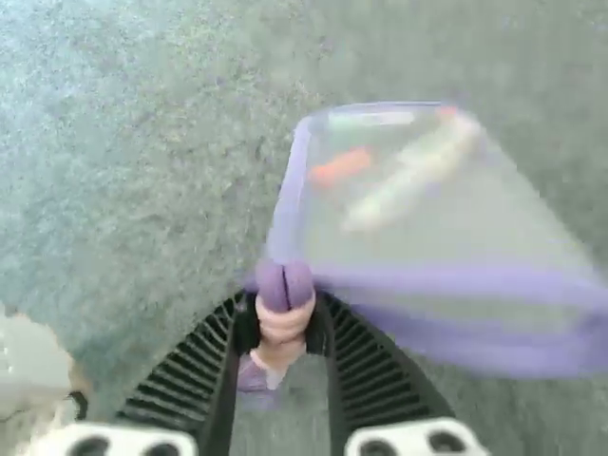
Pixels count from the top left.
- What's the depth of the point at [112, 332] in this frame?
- Close to 26.5 centimetres.
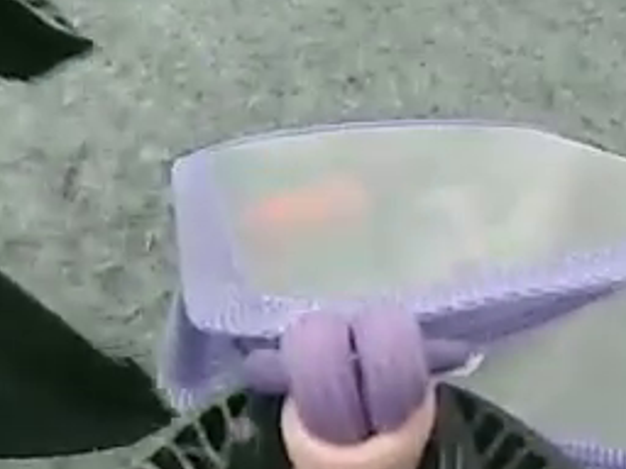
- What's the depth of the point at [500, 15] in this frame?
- Close to 39.5 centimetres.
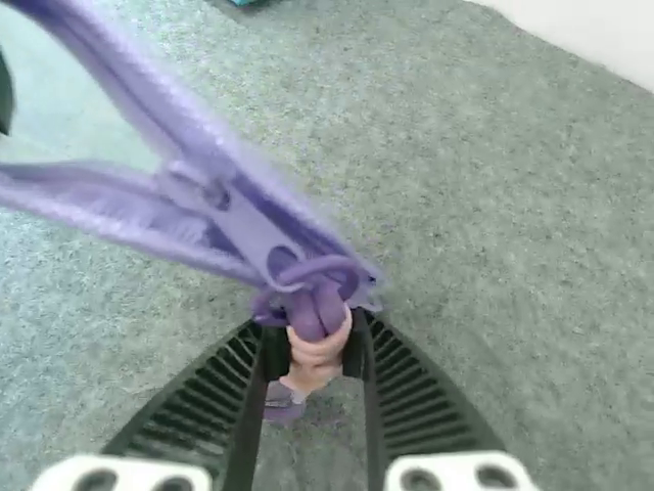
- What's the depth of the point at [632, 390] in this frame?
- Close to 23.3 centimetres.
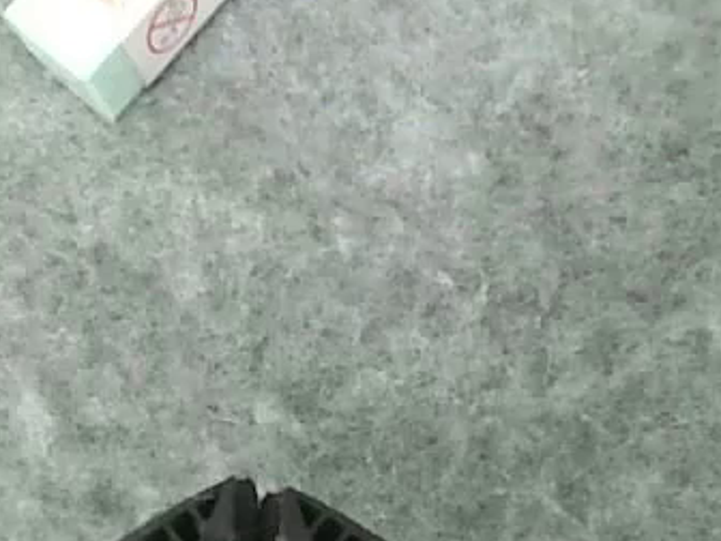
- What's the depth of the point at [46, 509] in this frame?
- Close to 13.6 centimetres.
